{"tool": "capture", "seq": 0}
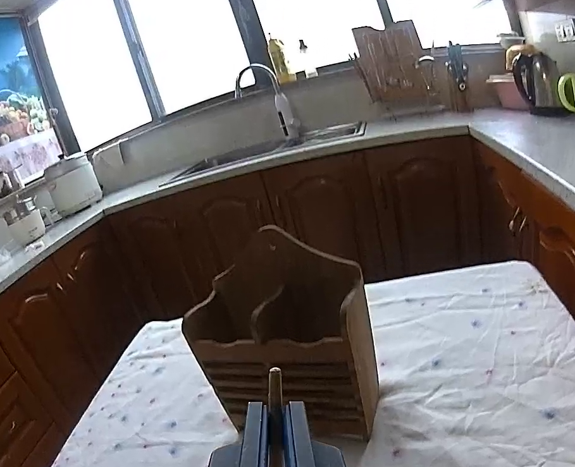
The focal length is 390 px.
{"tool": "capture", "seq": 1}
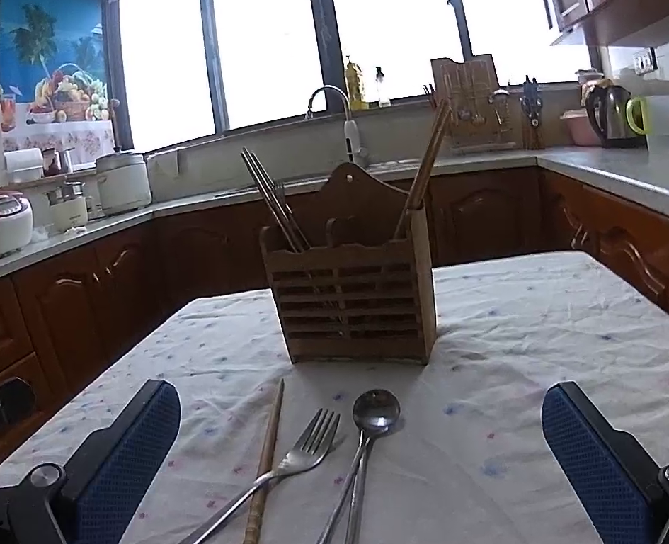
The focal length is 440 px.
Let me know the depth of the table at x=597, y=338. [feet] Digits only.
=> 1.1
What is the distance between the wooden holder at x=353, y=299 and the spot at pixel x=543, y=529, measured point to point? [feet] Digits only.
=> 0.8
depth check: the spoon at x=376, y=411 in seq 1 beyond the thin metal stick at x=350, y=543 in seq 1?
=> Yep
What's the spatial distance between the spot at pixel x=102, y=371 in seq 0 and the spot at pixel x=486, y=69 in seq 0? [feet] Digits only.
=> 6.6
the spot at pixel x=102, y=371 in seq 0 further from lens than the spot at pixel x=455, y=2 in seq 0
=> Nope
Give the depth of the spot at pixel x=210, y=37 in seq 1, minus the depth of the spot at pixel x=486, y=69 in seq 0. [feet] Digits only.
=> 2.1
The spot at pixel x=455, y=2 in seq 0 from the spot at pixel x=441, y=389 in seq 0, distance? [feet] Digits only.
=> 6.2
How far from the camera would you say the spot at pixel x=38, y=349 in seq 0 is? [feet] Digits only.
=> 3.5
